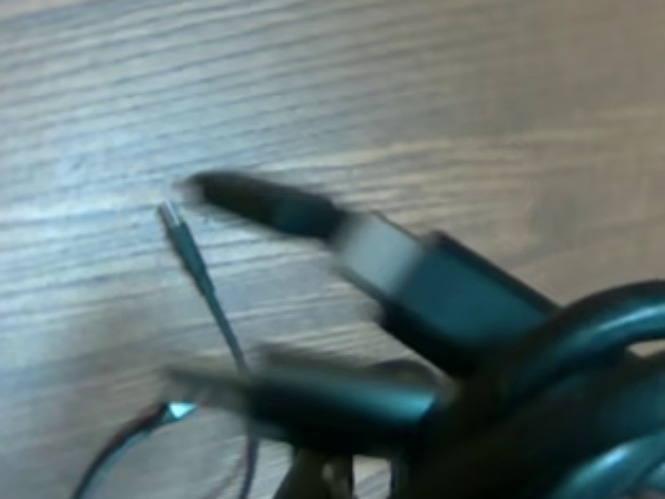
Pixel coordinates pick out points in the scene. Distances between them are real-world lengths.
- How far from pixel (171,30) is pixel (349,166)?
- 0.115 metres
- From the camera's point of view, is pixel (171,30) or pixel (311,429) farther away?
- pixel (171,30)
- i need the depth for pixel (625,64)
- 0.434 metres
- how far is pixel (311,429) from pixel (9,130) in real life
- 0.295 metres
- What's the range from the camera to pixel (9,130)?
- 0.329 metres
